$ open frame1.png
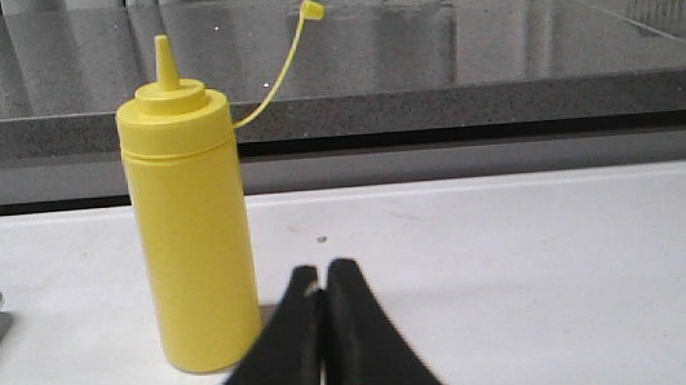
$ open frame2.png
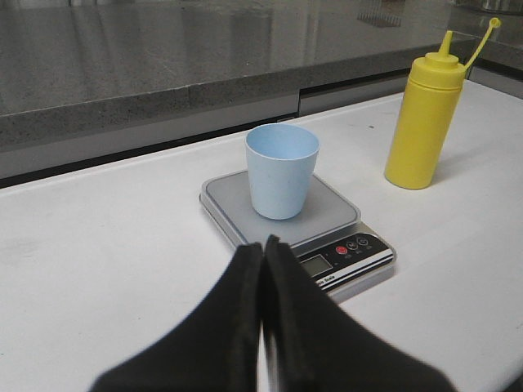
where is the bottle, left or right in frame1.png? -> left
